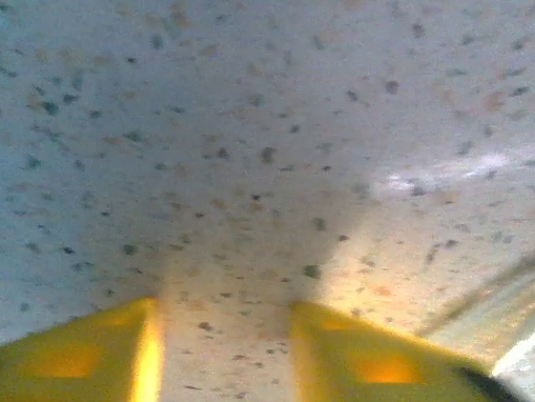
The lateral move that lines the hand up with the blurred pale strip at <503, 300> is 0.061 m to the right.
